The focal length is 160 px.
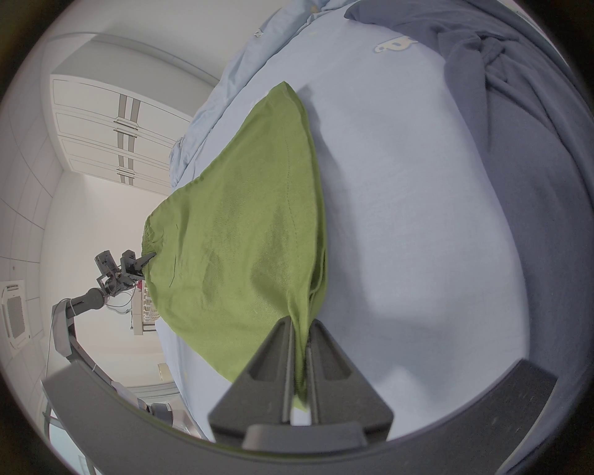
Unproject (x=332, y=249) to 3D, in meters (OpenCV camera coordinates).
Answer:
(0.020, 0.007, 0.090)

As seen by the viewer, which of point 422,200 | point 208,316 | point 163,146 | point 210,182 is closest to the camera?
point 422,200

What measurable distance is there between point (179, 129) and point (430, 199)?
153.9 cm

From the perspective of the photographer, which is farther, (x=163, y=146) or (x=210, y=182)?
(x=163, y=146)

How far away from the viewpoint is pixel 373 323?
6.8cm

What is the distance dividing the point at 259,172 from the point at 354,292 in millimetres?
119

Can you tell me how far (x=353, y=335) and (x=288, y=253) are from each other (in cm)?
6.1

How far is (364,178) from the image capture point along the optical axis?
85 mm

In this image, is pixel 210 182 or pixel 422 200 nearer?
pixel 422 200

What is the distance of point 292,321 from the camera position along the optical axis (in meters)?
0.078

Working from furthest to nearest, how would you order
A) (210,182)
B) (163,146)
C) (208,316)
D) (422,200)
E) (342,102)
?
(163,146), (210,182), (208,316), (342,102), (422,200)

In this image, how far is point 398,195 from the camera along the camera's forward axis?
0.071m

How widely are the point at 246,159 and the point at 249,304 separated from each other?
0.134 m

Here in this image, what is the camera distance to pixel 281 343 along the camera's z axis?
0.214ft

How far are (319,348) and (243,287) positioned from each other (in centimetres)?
7.7

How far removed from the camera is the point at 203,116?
18.20 inches

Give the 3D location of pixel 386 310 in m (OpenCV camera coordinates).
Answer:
(0.042, 0.034, 0.066)

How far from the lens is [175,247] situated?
244mm

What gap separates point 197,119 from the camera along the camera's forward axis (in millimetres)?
490

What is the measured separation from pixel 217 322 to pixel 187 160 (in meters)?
0.770

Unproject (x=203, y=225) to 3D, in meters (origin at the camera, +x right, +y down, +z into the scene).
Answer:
(-0.118, -0.015, 0.185)

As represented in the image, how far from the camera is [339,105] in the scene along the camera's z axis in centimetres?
10.6

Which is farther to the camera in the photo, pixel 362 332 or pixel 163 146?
pixel 163 146
